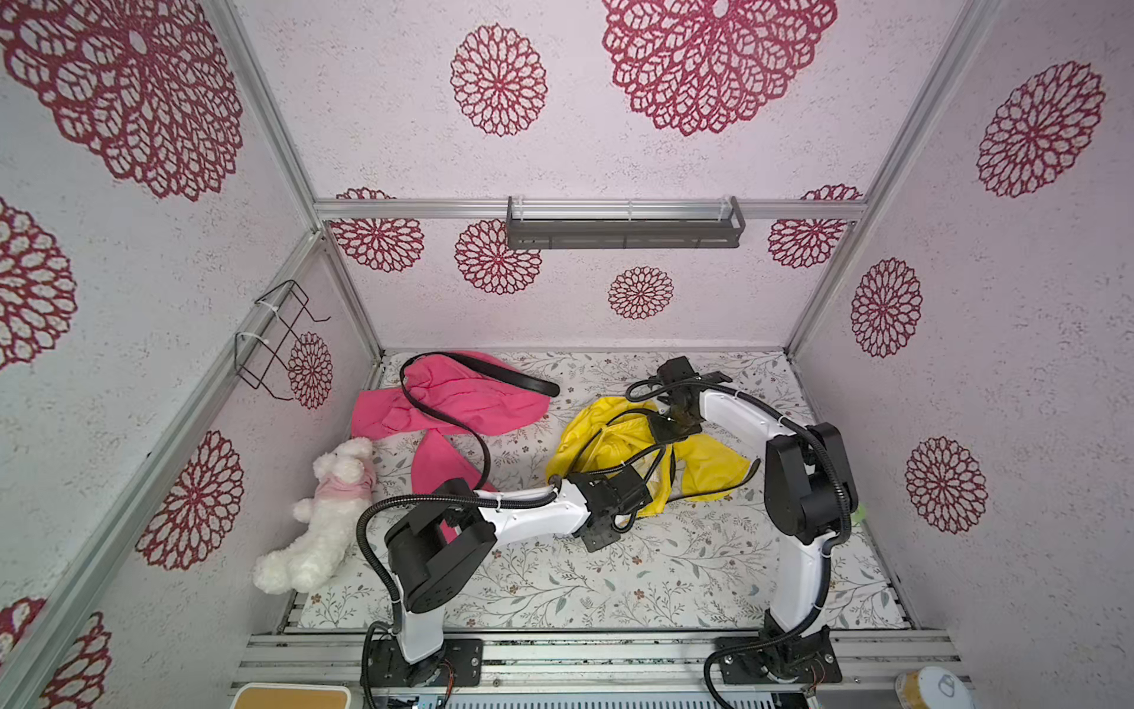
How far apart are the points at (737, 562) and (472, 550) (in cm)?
62.6
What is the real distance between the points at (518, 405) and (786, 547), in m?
0.642
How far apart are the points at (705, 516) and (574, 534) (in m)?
0.416
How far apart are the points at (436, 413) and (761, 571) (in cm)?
76.3
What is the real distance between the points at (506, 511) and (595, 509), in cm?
15.0
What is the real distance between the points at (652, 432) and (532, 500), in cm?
40.9
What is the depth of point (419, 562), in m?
0.478
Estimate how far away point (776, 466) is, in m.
0.547
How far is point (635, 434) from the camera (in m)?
0.973
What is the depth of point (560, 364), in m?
1.207
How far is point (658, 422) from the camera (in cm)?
89.2
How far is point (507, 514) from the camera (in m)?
0.515
